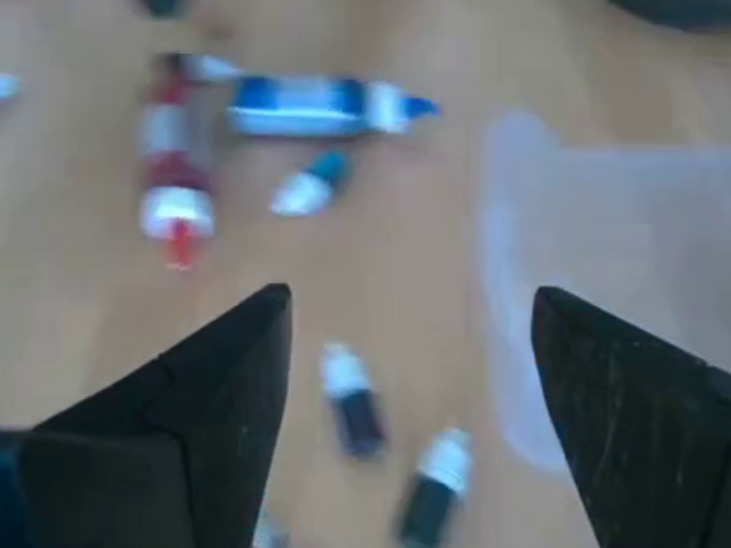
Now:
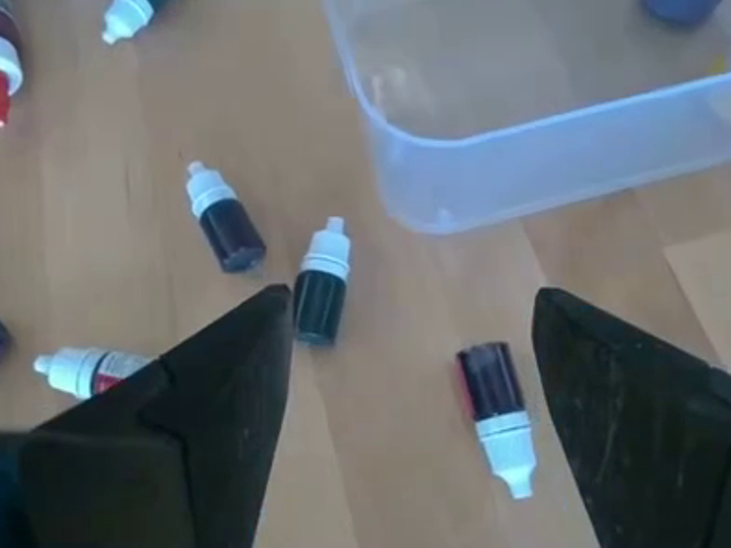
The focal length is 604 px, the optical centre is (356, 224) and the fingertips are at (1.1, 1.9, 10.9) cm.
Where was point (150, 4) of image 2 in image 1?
[329, 191]
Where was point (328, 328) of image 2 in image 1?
[434, 536]
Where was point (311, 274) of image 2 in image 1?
[427, 481]
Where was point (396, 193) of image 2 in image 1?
[509, 413]
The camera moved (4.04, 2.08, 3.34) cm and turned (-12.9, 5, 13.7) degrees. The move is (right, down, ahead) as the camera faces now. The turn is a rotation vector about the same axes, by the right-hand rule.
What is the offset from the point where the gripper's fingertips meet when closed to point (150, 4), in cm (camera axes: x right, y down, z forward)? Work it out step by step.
In image 1: (329, 191)
Lens distortion: small
Corrected for the turn = (329, 191) rotated by (12.9, -5, -13.7) degrees = (250, 65)
Disparity in x = 250 − 150 = 100 px
Pixels from centre = 250 − 356 = -106 px
Depth = (focal length × move right − pixels from centre × move ahead) ÷ disparity = (604 × 4.04 − (-106) × 3.34) ÷ 100 = (2440.16 − (-354.04)) ÷ 100 = 2794.2 ÷ 100 = 27.9 cm
Right of the camera = (x − centre x) × depth ÷ focal length = (150 − 356) × 27.9 ÷ 604 = -9.5 cm
Down from the camera = (y − centre y) × depth ÷ focal length = (4 − 224) × 27.9 ÷ 604 = -10.2 cm
Offset = (right, down, depth) − fingertips = (-9.5, -10.2, 27.9) − (1.1, 1.9, 10.9) = (-10.6, -12.1, 17.0) cm
Is that point where the fingertips would close? no
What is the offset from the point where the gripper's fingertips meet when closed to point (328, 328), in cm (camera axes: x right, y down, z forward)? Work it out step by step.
In image 1: (434, 536)
Lens distortion: small
Corrected for the turn = (434, 536) rotated by (12.9, -5, -13.7) degrees = (427, 360)
Disparity in x = 427 − 328 = 99 px
Pixels from centre = 427 − 356 = 71 px
Depth = (focal length × move right − pixels from centre × move ahead) ÷ disparity = (604 × 4.04 − 71 × 3.34) ÷ 99 = (2440.16 − 237.14) ÷ 99 = 2203.02 ÷ 99 = 22.3 cm
Right of the camera = (x − centre x) × depth ÷ focal length = (328 − 356) × 22.3 ÷ 604 = -1.0 cm
Down from the camera = (y − centre y) × depth ÷ focal length = (328 − 224) × 22.3 ÷ 604 = 3.8 cm
Offset = (right, down, depth) − fingertips = (-1.0, 3.8, 22.3) − (1.1, 1.9, 10.9) = (-2.1, 1.9, 11.4) cm
Is that point where the fingertips would close? no
